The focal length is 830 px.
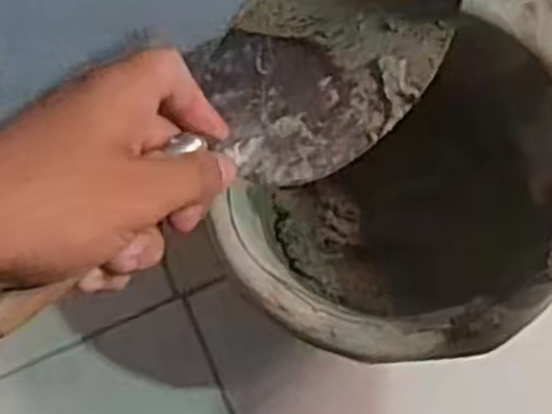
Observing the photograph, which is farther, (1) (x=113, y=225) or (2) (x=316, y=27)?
(2) (x=316, y=27)

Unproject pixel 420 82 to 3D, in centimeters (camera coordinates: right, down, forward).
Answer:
(7.1, -6.1, 39.9)

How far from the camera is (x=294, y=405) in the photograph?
0.654m

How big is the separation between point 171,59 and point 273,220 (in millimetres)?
282

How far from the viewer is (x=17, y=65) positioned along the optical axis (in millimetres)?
558

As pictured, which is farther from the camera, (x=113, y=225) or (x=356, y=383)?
(x=356, y=383)

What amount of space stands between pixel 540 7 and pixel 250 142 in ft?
0.526

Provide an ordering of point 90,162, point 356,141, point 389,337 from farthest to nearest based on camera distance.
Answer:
point 389,337, point 356,141, point 90,162

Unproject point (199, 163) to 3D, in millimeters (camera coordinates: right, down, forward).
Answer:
(-31, -18, 343)

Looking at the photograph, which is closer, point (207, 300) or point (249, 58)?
point (249, 58)

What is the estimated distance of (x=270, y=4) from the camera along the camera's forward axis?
432 mm

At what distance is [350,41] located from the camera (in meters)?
0.414

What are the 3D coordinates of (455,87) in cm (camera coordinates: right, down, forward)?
(13.9, -9.3, 62.8)

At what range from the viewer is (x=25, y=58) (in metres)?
0.557

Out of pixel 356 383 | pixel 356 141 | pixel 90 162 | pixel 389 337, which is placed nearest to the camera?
pixel 90 162

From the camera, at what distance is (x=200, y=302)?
2.210ft

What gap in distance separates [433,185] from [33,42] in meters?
0.312

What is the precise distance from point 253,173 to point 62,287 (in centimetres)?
11.0

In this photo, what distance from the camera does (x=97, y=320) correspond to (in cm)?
67.8

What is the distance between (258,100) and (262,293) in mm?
143

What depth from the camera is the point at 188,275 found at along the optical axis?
0.675m

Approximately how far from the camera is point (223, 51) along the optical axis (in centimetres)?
42.5

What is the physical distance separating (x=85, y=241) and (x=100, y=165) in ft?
0.090
